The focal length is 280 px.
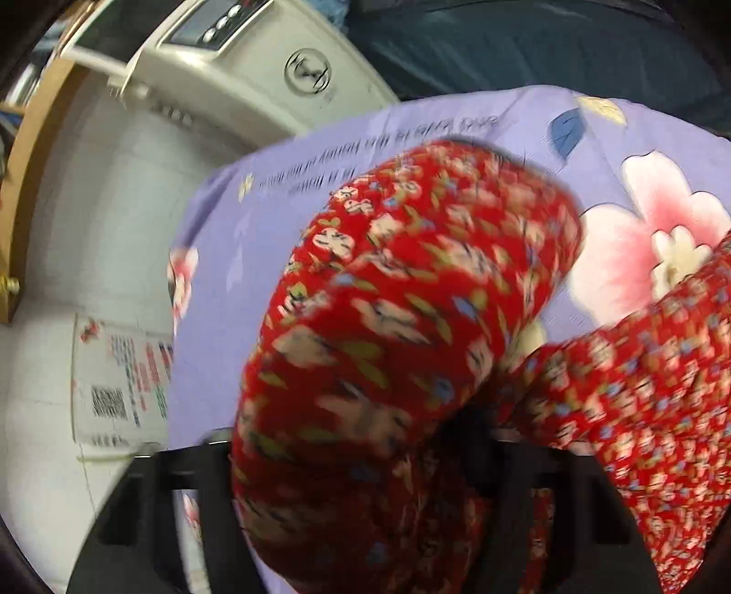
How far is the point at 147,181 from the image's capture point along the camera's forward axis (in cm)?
77.3

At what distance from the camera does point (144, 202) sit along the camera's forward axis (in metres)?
0.804

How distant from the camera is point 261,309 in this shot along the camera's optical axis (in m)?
0.242

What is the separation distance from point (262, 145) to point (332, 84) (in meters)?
0.289

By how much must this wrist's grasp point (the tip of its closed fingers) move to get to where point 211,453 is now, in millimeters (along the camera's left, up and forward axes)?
(43, -6, -69)

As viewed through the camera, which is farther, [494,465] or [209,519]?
[494,465]

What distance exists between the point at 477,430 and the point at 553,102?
208mm

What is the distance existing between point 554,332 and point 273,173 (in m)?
0.308

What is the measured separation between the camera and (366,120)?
21.7 centimetres

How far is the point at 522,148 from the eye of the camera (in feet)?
0.442

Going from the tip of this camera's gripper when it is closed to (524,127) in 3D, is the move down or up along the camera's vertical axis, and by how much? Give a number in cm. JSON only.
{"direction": "up", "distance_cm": 15.3}

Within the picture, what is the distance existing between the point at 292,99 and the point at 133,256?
88.4 centimetres

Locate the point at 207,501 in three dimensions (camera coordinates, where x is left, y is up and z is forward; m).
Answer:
(0.036, -0.045, 0.046)

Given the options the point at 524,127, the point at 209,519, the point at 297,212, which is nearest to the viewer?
the point at 209,519

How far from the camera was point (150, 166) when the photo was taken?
0.748 meters

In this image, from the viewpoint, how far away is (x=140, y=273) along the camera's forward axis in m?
0.900

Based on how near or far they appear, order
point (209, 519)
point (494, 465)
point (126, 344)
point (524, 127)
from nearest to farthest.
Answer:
point (209, 519) → point (494, 465) → point (524, 127) → point (126, 344)

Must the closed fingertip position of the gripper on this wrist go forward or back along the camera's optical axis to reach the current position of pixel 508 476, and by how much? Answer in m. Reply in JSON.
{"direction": "back", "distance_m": 0.077}

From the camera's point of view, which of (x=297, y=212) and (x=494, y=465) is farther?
(x=297, y=212)

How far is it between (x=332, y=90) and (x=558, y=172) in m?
0.725

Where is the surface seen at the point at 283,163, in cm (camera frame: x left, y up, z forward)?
(9.1, 16.1, 27.7)

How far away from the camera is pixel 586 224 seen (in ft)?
0.363

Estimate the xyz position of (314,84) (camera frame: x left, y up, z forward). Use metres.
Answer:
(0.131, 0.581, 0.552)

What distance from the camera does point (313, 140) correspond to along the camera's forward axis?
0.847 feet

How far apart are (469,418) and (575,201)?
0.131 m

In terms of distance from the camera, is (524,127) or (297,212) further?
(297,212)

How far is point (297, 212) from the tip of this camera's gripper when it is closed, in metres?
0.174
